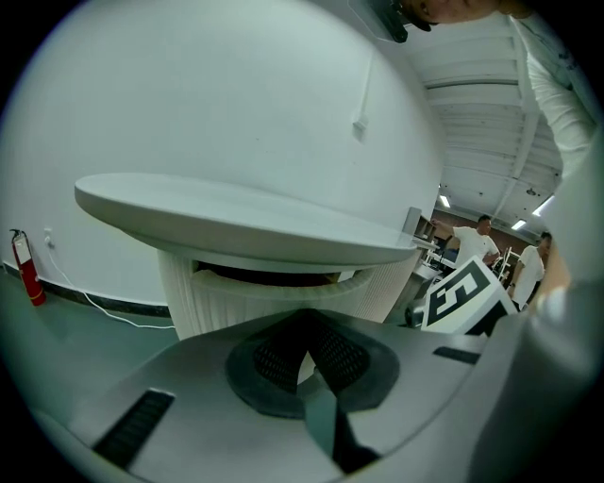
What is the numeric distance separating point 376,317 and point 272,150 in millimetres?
1067

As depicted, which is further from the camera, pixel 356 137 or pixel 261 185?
pixel 356 137

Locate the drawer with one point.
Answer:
(274, 291)

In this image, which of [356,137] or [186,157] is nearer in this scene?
[186,157]

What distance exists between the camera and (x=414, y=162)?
1112 millimetres

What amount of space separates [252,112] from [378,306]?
116.2cm

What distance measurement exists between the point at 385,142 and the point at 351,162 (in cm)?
41.1

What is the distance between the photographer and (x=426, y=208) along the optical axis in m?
1.57

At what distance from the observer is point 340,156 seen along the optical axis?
74.2 centimetres

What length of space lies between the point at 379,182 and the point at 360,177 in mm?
221

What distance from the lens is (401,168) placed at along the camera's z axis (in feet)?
3.40

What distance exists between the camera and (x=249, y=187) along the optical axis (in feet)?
1.96

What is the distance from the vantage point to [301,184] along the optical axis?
705mm

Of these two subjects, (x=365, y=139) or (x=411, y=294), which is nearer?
(x=365, y=139)

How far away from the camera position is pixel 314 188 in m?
0.75

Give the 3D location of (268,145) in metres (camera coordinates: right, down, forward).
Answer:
(-0.159, -0.429, 0.564)

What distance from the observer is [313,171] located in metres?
0.71

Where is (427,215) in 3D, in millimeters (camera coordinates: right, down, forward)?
(1814, -366, 1677)
